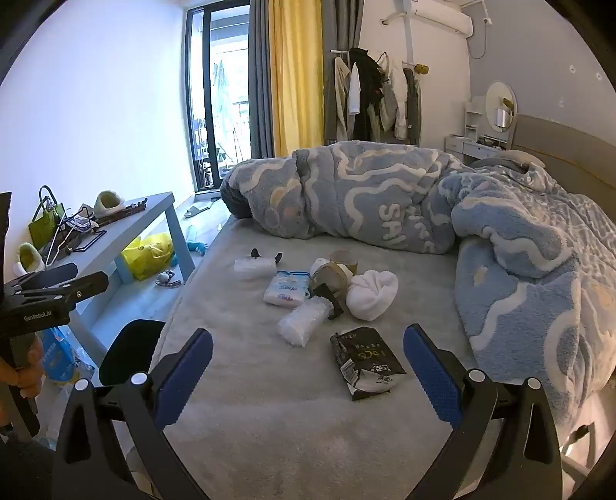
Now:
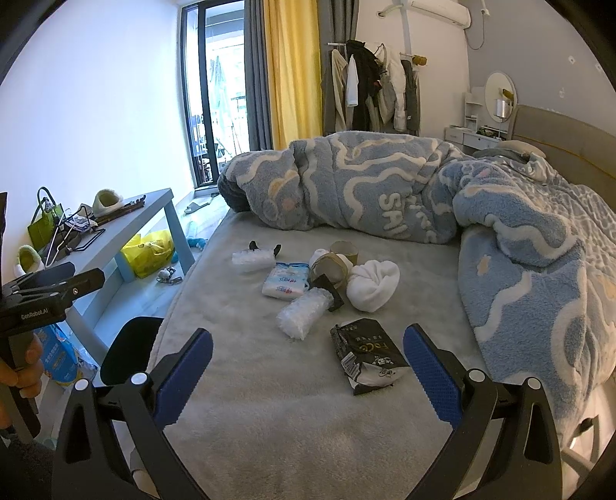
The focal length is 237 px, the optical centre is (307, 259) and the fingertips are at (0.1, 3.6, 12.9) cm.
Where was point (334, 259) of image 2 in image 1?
[334, 268]
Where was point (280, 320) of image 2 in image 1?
[281, 327]
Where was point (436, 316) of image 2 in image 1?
[431, 324]
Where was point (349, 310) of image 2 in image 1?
[348, 318]
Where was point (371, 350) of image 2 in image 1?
[369, 357]
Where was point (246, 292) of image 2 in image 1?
[247, 298]
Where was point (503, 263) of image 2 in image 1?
[498, 274]
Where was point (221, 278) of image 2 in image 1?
[222, 284]
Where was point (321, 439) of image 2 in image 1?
[320, 442]
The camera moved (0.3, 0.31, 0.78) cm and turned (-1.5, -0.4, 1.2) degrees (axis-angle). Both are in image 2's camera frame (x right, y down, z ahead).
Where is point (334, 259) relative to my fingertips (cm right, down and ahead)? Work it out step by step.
In image 1: (334, 268)
Lens distortion: small
Corrected for the turn = (334, 268) rotated by (1.5, 0.4, -1.2) degrees = (336, 261)
Disparity in x = 336 - 334 = 2 px, too small to triangulate
Estimated depth ~ 29.8 cm
Right of the camera = (x - centre x) * depth / focal length = (334 - 307) * 29.8 / 237 = 3.4 cm
Down from the camera = (y - centre y) * depth / focal length = (259 - 259) * 29.8 / 237 = 0.0 cm
Offset = (right, down, depth) - fingertips = (3.4, 0.0, 29.8) - (0.1, 3.6, 12.9) = (3.3, -3.6, 16.9) cm
Between the fingers? no
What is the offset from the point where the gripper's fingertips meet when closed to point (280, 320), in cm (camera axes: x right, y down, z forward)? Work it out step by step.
In image 1: (281, 327)
Lens distortion: small
Corrected for the turn = (281, 327) rotated by (1.5, 0.4, -1.2) degrees = (284, 321)
Disparity in x = 284 - 280 = 4 px, too small to triangulate
Estimated depth ~ 24.0 cm
Right of the camera ~ -2.8 cm
Down from the camera ~ 6.4 cm
Offset = (right, down, depth) - fingertips = (-2.8, 6.4, 24.0) - (0.1, 3.6, 12.9) = (-2.9, 2.8, 11.1) cm
Between the fingers? no
